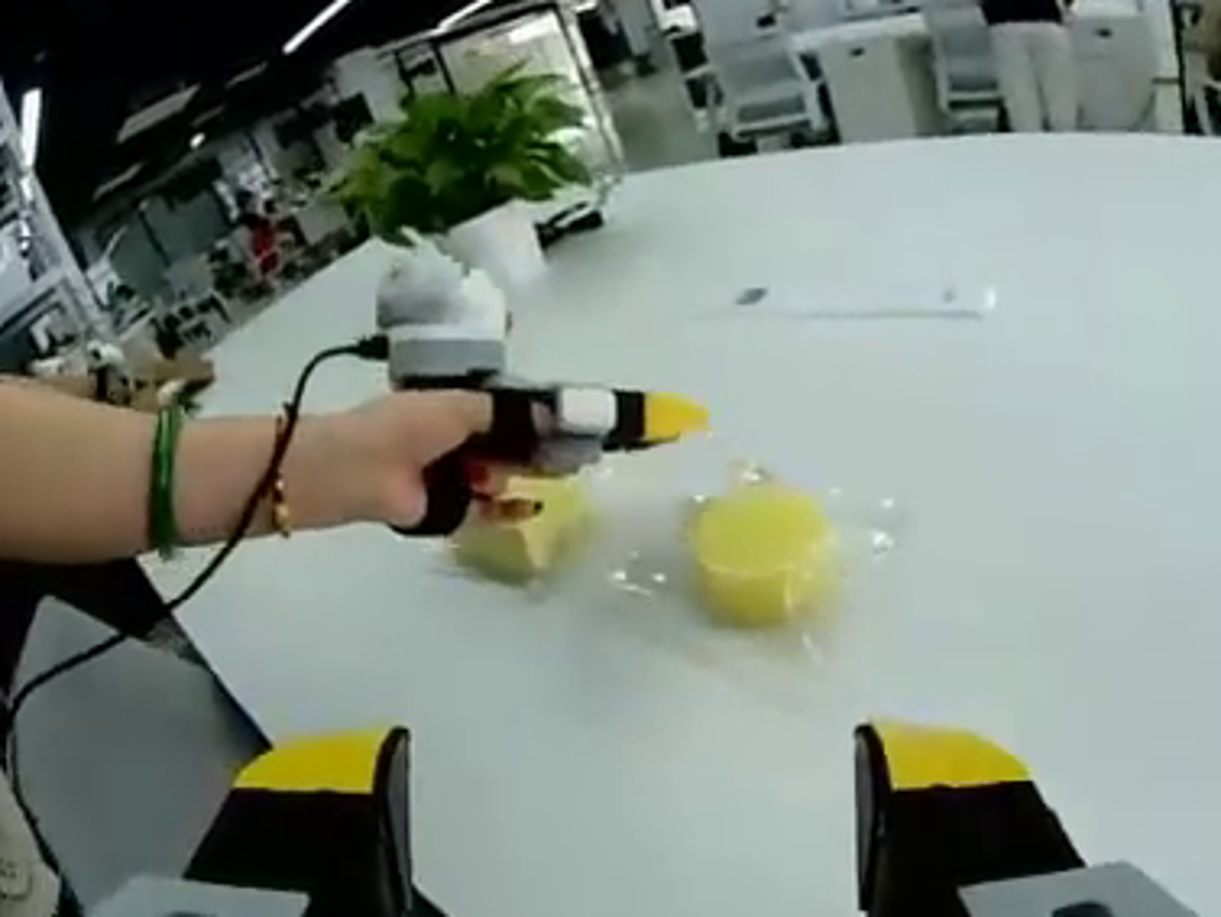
For my lab report, what is the width of the round silicone block at (759, 549)? [centimetres] A rough figure will do. 8 centimeters
Give the depth of the round silicone block at (759, 549) relative to the camera. [centimetres] A rough figure will do. 36 centimeters
Estimate how far the round silicone block at (759, 549) lies from the glossy white bench at (1144, 413) in the physical scene. [centimetres] A rough figure will do. 29 centimeters
